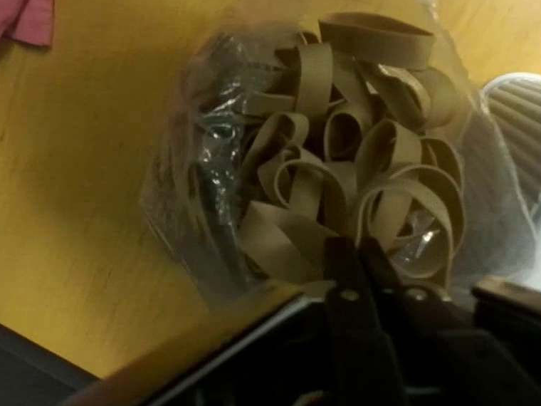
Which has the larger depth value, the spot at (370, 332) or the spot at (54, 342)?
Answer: the spot at (54, 342)
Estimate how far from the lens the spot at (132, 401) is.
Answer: about 88 mm
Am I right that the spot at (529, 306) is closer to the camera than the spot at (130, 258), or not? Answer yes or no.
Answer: yes
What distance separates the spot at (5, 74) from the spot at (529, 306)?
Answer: about 408 mm
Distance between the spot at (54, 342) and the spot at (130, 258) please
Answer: about 117 mm
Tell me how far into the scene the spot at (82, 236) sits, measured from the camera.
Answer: about 424 mm
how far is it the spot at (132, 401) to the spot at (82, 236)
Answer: about 360 mm
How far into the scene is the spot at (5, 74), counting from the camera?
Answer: about 405 mm
